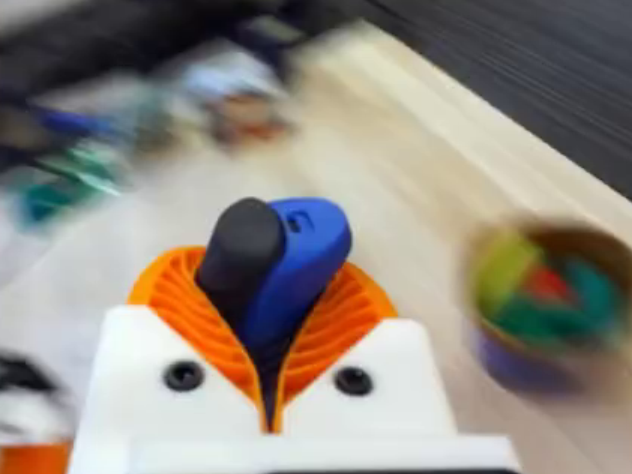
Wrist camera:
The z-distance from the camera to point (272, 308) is 17 cm.
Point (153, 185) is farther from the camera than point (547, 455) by 36 cm.
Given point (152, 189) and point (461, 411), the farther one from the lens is point (152, 189).
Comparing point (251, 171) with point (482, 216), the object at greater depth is point (251, 171).
